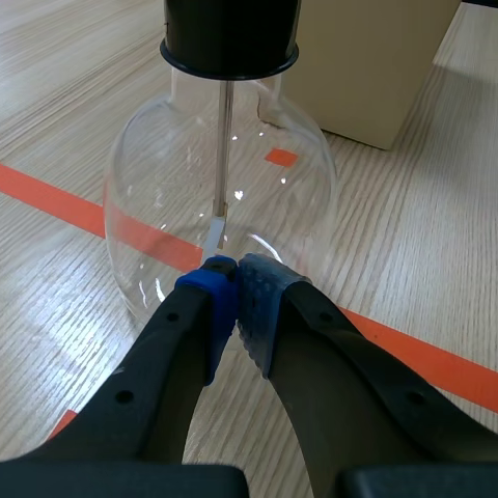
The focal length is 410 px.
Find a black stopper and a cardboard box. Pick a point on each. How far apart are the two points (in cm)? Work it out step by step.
Black stopper: at (217, 38), depth ≈ 10.2 cm
Cardboard box: at (366, 52), depth ≈ 25.0 cm
Difference across the image ≈ 12.1 cm
Depth difference = 25.0 - 10.2 = 14.8 cm
Straight-line distance = √(difference across the image² + depth difference²) = √(12.1² + 14.8²) = 19.1 cm
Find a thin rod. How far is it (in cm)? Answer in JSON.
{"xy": [226, 92], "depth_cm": 11.2}
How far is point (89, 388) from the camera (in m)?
0.168
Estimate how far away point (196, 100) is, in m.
0.118
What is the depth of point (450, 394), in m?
0.170
